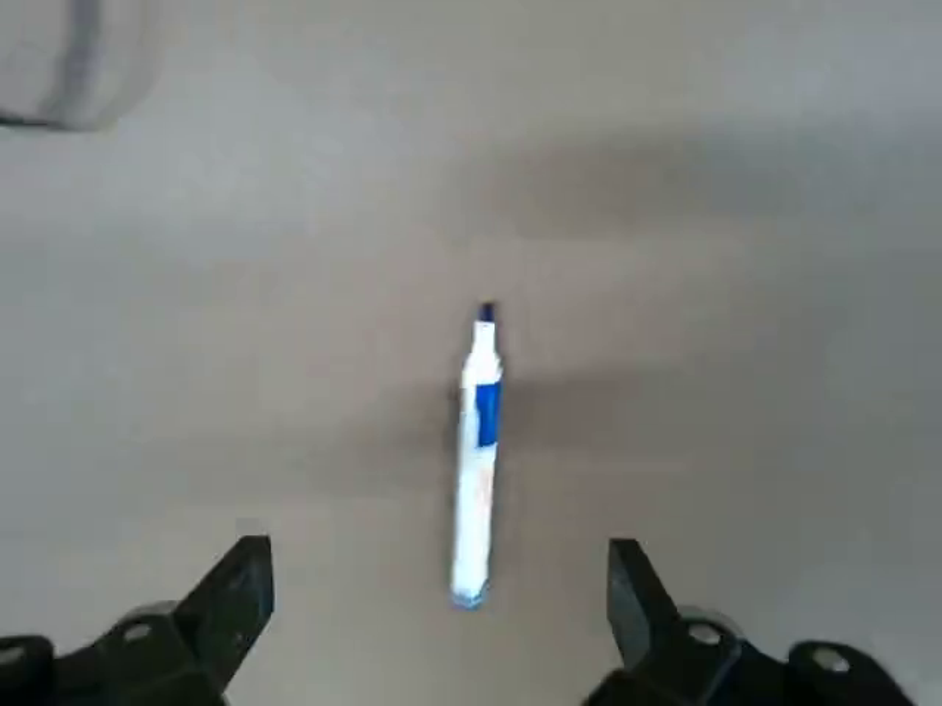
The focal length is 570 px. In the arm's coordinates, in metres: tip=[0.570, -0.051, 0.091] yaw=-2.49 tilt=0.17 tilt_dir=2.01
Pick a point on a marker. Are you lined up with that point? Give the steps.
Marker: pixel (476, 456)
Spot straight below the gripper: (464, 424)
Gap right in the image ≈ 0.005 m
Gap up in the image ≈ -0.014 m
Image right, in the arm's axes = (cos(yaw), sin(yaw)) = (cos(-2.49), sin(-2.49)) = (-0.795, -0.606)
Image up, in the arm's axes = (-sin(yaw), cos(yaw)) = (0.606, -0.795)
Move = gap right * image right + gap up * image up = 0.005 * (-0.795, -0.606) + (-0.014) * (0.606, -0.795) = (-0.012, 0.008) m
Target = tip + move = (0.570, -0.051) + (-0.012, 0.008) = (0.558, -0.043) m
Distance to move = sqrt((-0.012)^2 + 0.008^2) = 0.014 m
Lined up (within 0.02 m)? 0.014 < 0.02, so yes
